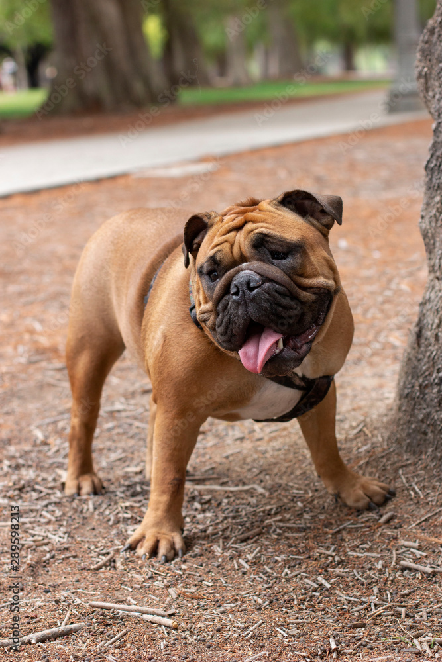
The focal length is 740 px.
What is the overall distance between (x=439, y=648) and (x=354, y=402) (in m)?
2.16

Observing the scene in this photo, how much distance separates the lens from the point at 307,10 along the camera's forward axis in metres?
46.0

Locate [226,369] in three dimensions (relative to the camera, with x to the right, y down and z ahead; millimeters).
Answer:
(22, 156, 3031)

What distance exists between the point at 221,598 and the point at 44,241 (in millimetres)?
6308

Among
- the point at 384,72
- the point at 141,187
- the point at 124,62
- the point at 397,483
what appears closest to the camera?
the point at 397,483

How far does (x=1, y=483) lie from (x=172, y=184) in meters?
7.28

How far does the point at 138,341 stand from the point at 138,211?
0.81m

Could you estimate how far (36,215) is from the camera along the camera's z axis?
948cm

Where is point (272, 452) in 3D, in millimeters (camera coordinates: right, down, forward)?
(293, 698, 4254)

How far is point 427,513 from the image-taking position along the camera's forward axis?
3.42 metres

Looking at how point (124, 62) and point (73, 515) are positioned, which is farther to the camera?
point (124, 62)

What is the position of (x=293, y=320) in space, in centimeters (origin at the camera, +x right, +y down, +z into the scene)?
(26, -4, 270)

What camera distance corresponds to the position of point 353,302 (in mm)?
6266

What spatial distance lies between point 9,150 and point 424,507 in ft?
47.2

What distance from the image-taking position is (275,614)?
2.86 m

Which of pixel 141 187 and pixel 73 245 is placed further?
pixel 141 187

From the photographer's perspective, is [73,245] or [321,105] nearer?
[73,245]

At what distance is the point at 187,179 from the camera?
11078 millimetres

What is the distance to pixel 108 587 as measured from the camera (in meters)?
3.07

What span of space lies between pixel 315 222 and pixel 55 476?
216 centimetres

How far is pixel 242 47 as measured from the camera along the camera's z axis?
4622cm

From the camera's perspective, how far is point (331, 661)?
8.46 feet

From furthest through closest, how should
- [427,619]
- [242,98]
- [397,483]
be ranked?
[242,98]
[397,483]
[427,619]
